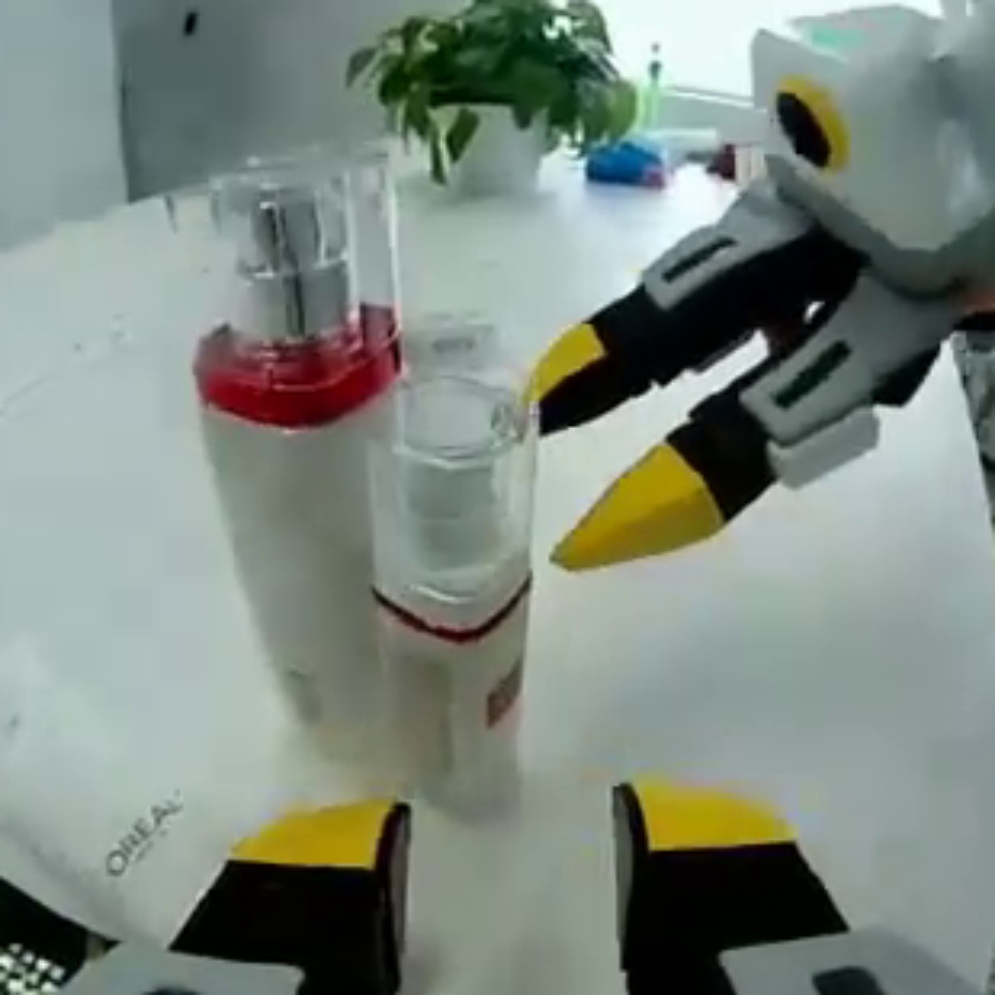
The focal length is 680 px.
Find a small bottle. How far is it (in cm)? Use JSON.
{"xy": [454, 454], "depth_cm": 11.8}
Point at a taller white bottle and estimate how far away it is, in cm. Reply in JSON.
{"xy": [296, 367], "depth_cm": 12.6}
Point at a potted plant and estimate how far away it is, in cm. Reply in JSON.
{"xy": [505, 78], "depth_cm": 74.5}
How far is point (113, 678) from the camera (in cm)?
21.6
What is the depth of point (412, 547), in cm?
12.9
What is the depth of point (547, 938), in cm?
15.2
